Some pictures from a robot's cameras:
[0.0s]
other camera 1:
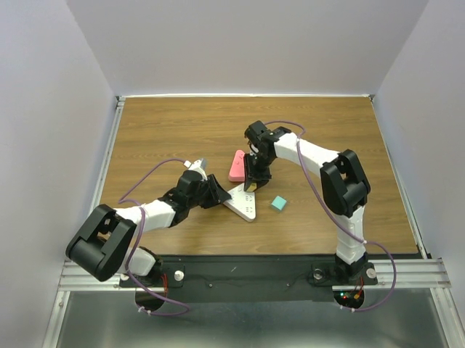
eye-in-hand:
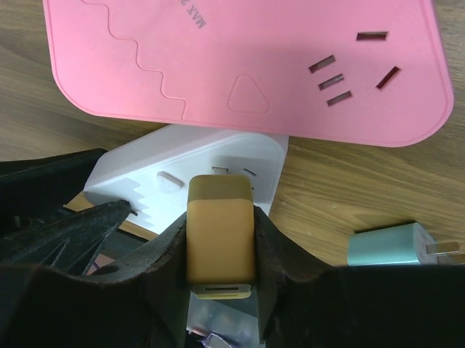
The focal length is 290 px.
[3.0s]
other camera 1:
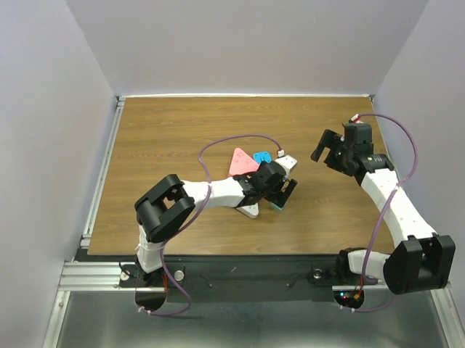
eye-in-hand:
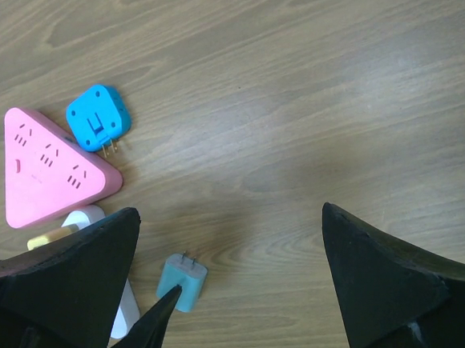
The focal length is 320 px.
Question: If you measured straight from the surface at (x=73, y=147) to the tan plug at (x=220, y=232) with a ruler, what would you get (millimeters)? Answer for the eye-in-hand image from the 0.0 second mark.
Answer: 178 mm.

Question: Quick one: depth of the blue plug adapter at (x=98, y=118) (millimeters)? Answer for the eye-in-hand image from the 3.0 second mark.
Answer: 334 mm.

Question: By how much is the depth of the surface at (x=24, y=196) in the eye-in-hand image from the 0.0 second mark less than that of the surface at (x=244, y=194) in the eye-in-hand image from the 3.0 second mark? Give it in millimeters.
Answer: 128 mm.

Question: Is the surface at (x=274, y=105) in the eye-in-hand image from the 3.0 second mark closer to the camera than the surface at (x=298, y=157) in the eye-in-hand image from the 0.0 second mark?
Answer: Nope.

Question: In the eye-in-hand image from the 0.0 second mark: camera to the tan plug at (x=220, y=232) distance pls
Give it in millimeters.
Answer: 108 mm.

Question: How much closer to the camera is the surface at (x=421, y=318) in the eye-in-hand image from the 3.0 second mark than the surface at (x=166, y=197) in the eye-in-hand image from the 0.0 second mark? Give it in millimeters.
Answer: 95 mm.

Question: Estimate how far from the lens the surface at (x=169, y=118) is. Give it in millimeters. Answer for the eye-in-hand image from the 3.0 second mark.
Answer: 323 mm.

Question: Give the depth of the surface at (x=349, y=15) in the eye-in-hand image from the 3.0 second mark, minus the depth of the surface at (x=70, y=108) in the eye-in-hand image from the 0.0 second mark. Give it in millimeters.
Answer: 64 mm.

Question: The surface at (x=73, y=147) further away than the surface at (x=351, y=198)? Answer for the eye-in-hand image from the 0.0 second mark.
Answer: Yep.

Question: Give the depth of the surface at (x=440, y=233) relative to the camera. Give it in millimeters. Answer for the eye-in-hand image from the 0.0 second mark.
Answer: 163 mm.

